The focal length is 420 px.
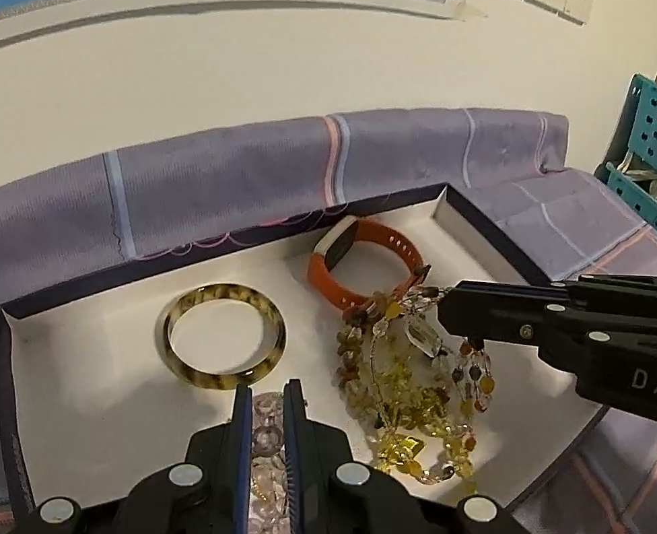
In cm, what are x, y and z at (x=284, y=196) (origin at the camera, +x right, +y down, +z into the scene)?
(-3.3, -5.5, 31.5)

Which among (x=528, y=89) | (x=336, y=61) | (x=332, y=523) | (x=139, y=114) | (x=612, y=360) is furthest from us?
(x=528, y=89)

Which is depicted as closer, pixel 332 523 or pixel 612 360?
pixel 332 523

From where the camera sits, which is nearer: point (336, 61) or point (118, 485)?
point (118, 485)

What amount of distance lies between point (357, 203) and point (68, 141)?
193mm

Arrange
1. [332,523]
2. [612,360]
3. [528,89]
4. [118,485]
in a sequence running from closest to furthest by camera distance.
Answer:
[332,523] < [612,360] < [118,485] < [528,89]

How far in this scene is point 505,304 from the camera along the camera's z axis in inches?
5.82

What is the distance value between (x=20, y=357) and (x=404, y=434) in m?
0.195

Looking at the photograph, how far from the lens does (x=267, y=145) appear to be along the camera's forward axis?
0.288 meters

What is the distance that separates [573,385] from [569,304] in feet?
0.402

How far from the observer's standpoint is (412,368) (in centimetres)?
20.1

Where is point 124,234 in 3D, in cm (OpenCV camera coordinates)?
(-13.8, -2.4, 25.7)

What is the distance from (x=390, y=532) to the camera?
0.202 ft

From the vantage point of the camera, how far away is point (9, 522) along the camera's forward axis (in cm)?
11.0

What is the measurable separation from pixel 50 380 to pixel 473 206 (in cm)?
28.5

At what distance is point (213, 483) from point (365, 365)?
0.422 feet

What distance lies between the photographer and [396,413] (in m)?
0.183

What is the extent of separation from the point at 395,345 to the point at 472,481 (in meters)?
0.080

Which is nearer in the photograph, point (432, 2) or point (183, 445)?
point (183, 445)

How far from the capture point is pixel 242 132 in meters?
0.281

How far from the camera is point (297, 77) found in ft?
0.944

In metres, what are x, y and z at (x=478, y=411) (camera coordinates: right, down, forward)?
(0.079, 0.072, 0.193)

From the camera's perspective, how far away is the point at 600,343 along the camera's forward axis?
0.100 meters
